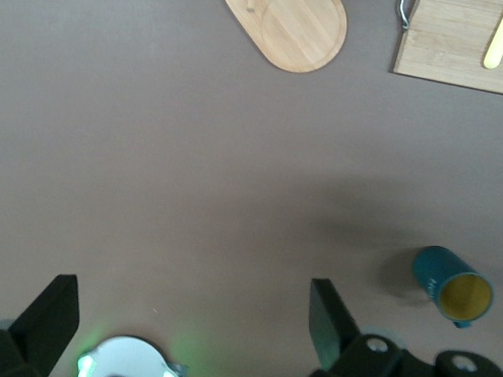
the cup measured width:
7.7 centimetres.
